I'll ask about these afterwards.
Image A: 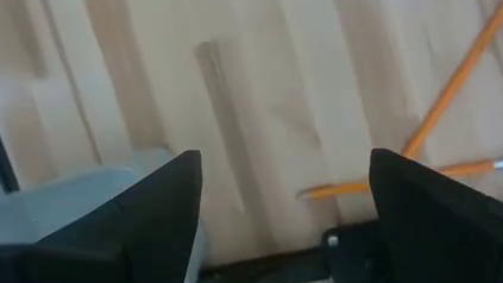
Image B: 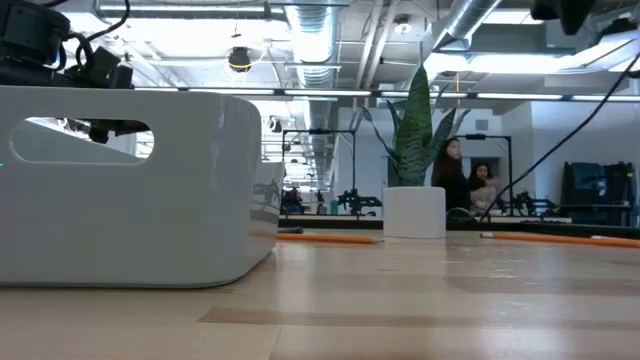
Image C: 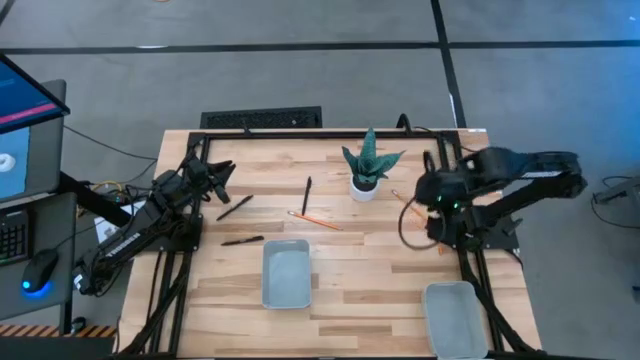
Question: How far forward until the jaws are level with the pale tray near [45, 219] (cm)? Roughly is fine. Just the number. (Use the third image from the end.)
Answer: 24

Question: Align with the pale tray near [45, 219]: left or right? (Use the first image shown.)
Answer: left

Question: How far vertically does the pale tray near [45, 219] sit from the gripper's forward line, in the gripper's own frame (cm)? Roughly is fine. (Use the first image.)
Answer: 21 down

